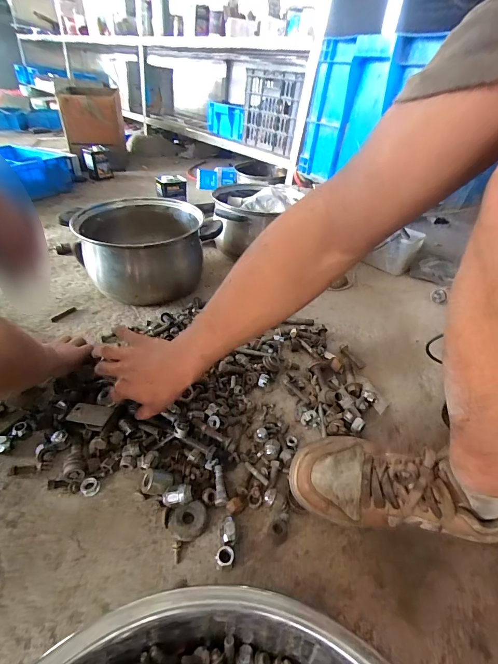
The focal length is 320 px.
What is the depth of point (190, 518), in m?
0.369
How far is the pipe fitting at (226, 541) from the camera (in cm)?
36.6
